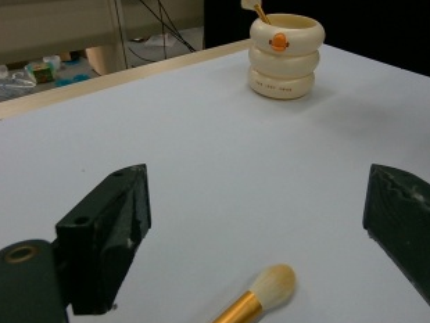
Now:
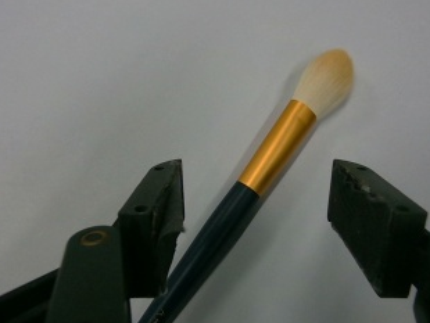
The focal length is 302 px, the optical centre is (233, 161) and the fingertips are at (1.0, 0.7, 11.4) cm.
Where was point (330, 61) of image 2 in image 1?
[278, 271]
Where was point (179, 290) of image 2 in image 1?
out of view
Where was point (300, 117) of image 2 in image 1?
[250, 304]
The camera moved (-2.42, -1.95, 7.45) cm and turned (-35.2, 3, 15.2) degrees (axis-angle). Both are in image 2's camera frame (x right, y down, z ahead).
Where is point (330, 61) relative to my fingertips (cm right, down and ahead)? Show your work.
In image 1: (278, 271)
Lens distortion: small
Corrected for the turn = (278, 271) rotated by (35.2, -3, -15.2) degrees = (263, 68)
Disparity in x = 263 - 330 = -67 px
Pixels from centre = 263 - 233 = 30 px
Depth = (focal length * move right - pixels from centre * move ahead) / disparity = (302 * (-2.42) - 30 * 7.45) / (-67) = (-730.84 - 223.5) / (-67) = -954.34 / (-67) = 14.2 cm
Right of the camera = (x - centre x) * depth / focal length = (330 - 233) * 14.2 / 302 = 4.6 cm
Down from the camera = (y - centre y) * depth / focal length = (61 - 161) * 14.2 / 302 = -4.7 cm
Offset = (right, down, depth) - fingertips = (4.6, -4.7, 14.2) - (1.0, 0.7, 11.4) = (3.6, -5.4, 2.8) cm
Would closing now pinch that exact spot? no
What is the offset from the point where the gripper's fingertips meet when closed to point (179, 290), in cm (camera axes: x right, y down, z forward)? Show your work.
In image 1: out of view, so can't triangulate
Depth: about 12.7 cm
Right of the camera = (x - centre x) * depth / focal length = (179 - 233) * 12.7 / 302 = -2.3 cm
Down from the camera = (y - centre y) * depth / focal length = (290 - 161) * 12.7 / 302 = 5.4 cm
Offset = (right, down, depth) - fingertips = (-2.3, 5.4, 12.7) - (1.0, 0.7, 11.4) = (-3.3, 4.7, 1.3) cm
Would closing now pinch that exact spot? no
